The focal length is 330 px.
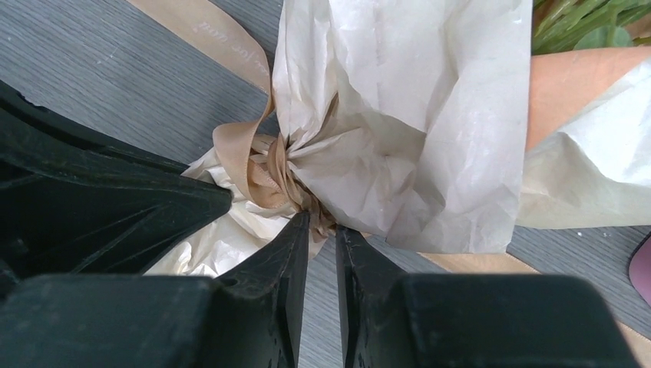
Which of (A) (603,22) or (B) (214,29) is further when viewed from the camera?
(B) (214,29)

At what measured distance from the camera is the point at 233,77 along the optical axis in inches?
7.37

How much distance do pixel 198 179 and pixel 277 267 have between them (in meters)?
0.080

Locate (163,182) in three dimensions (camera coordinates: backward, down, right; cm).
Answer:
(-12.5, -0.1, -6.2)

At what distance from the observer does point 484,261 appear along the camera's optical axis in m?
0.180

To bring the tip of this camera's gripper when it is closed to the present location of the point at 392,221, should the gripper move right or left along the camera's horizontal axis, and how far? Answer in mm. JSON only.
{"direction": "right", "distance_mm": 25}

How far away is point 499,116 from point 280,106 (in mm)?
89

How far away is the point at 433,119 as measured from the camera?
0.094 m

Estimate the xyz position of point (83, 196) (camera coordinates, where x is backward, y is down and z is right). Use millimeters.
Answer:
(-102, 4, -76)

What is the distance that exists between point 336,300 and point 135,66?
184 mm

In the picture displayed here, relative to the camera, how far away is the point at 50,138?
0.313 feet

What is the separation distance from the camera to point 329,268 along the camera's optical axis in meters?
0.195

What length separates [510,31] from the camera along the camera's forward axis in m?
0.085

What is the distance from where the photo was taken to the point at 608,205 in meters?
0.095

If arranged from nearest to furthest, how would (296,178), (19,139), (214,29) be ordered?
(19,139) → (296,178) → (214,29)

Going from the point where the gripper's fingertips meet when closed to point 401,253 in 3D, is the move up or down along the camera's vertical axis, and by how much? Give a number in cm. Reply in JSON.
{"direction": "down", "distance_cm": 2.2}

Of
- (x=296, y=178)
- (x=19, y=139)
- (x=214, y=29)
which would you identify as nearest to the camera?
(x=19, y=139)

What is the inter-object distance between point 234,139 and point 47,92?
0.157 metres

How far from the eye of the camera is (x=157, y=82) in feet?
0.641

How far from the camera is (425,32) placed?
0.314 ft

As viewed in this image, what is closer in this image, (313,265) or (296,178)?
(296,178)

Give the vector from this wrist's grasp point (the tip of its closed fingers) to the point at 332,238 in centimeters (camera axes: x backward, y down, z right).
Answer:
(-4.2, 1.4, 0.6)

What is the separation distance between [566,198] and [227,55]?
6.80 inches

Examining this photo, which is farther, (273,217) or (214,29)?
(214,29)

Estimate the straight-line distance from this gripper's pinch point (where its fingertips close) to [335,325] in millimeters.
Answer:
85

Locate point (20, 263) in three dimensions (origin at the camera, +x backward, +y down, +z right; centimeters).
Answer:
(-9.6, 2.3, -9.0)

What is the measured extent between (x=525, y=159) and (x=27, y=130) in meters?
0.140
